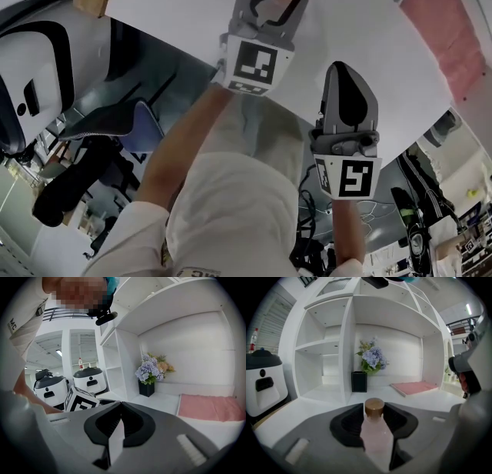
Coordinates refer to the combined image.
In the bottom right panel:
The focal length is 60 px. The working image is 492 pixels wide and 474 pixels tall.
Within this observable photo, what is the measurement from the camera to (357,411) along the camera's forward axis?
0.233 feet

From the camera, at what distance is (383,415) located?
0.089 meters

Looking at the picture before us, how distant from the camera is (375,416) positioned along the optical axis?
0.081m

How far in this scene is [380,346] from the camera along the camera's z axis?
0.448 meters

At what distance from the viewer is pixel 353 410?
0.067 m

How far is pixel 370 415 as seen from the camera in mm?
81

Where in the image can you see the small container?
(376, 434)

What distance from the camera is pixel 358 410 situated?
7.3 cm

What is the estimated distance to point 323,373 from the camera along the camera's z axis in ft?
1.332
